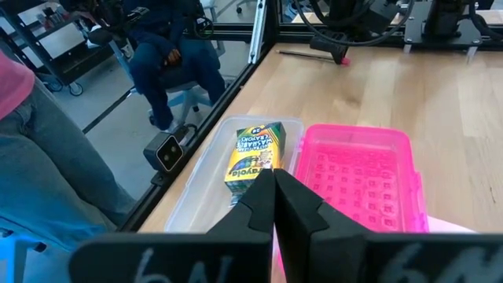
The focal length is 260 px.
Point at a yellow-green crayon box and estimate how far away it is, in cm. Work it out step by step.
Pixel: (259, 149)
Edge pixels: (232, 151), (282, 164)
Span in the image = √((282 - 232)² + (164 - 151)²) = 52 px
Physical span ≈ 7.1 cm
Distance = focal length · physical span / span in the image = 260 · 7.1 / 52 = 35.5 cm
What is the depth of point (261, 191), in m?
0.083
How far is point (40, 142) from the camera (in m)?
0.732
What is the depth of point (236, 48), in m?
2.297
